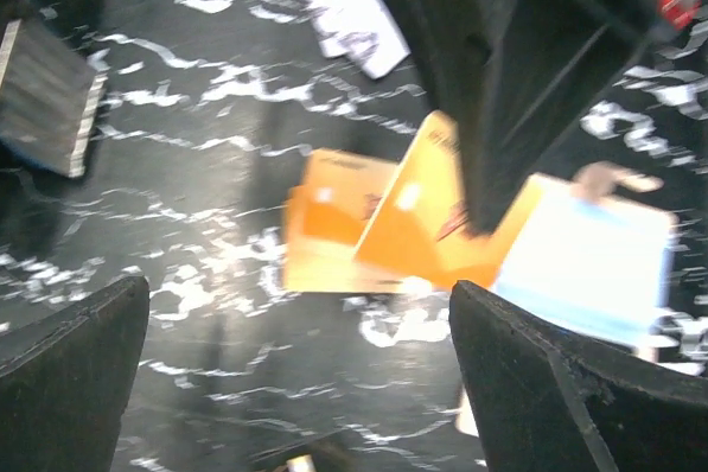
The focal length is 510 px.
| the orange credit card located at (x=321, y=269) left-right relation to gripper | Right. |
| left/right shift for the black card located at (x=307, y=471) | 0.005 m to the right. |
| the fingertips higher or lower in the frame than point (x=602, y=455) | Higher. |
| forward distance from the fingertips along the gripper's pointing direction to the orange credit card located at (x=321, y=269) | 0.090 m. |
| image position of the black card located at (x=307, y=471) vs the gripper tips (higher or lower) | Lower. |
